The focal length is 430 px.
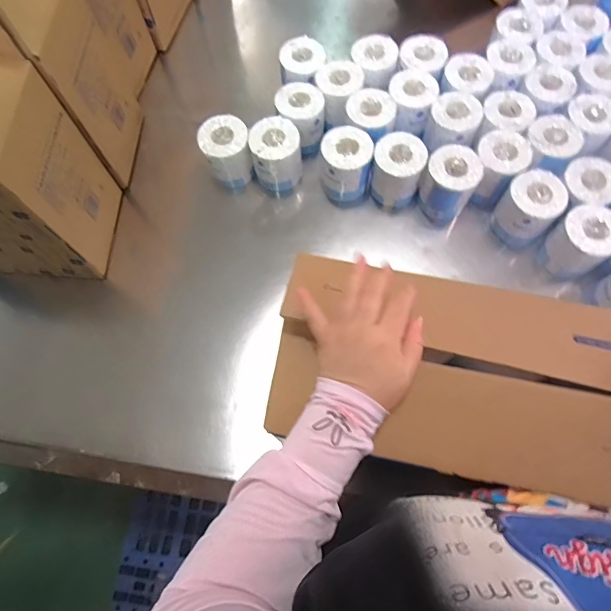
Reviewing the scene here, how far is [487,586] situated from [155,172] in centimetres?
105.8

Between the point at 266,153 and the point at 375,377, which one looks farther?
the point at 266,153

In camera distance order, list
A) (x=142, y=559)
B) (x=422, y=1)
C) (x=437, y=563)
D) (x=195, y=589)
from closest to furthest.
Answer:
(x=437, y=563), (x=195, y=589), (x=142, y=559), (x=422, y=1)

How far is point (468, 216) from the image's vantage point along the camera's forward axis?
0.889m

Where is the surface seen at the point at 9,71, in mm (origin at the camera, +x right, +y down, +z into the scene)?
(-416, -328, 610)

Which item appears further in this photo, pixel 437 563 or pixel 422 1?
pixel 422 1

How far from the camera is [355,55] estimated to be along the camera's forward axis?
0.911 m

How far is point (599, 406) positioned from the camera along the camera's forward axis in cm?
41.3

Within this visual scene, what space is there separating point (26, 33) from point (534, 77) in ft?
2.961

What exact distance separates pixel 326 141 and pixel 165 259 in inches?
19.11

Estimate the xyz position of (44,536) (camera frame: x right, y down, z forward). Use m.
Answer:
(-0.882, 0.780, 1.470)

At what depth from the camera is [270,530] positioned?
0.338 metres

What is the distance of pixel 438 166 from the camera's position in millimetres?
803

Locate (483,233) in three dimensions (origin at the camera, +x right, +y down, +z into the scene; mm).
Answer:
(363, -146, 887)

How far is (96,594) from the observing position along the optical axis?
4.880 feet

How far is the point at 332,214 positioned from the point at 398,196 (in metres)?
0.137

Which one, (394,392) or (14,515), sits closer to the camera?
(394,392)

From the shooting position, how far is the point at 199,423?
2.570 ft

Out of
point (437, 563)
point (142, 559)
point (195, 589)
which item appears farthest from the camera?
point (142, 559)

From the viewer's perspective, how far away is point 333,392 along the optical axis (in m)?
0.394

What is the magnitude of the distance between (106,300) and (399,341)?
0.732 meters

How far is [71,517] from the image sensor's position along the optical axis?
5.071 feet

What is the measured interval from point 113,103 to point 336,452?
0.826 meters
